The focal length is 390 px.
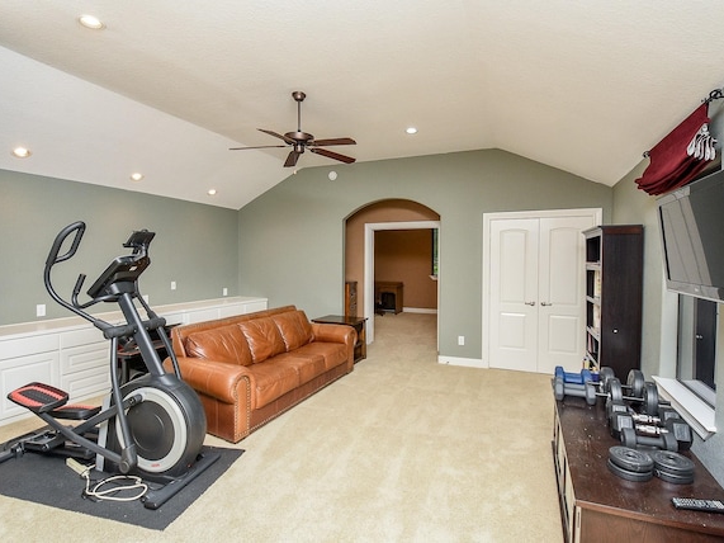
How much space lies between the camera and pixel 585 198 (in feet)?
15.5

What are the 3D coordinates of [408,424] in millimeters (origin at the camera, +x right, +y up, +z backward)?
(417, -1346, -3449)

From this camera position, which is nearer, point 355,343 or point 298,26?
point 298,26

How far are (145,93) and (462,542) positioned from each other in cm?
407

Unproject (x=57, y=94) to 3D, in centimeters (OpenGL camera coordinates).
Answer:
(-244, 142, -326)

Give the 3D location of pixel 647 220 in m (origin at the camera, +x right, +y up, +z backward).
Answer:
(2.48, 0.45, -3.32)

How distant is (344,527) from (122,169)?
4.41 metres

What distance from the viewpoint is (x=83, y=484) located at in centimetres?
260

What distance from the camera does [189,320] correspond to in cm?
525

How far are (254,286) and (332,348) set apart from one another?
2.68 metres

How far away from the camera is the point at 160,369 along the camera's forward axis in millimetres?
2691

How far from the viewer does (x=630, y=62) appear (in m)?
2.07

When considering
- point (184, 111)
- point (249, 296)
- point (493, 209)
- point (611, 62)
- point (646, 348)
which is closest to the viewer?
point (611, 62)

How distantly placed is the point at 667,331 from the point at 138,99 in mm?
4855

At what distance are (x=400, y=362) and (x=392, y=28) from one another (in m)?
4.17

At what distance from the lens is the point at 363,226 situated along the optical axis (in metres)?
6.46

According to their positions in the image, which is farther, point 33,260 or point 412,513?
point 33,260

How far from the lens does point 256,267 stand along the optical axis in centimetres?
673

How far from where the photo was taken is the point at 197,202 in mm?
6038

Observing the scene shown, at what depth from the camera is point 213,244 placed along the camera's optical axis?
20.9 feet

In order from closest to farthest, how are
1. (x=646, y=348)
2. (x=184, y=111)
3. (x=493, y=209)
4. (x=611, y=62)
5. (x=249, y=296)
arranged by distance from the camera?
(x=611, y=62), (x=646, y=348), (x=184, y=111), (x=493, y=209), (x=249, y=296)

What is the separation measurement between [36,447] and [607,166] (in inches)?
217

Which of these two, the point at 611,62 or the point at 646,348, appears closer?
the point at 611,62
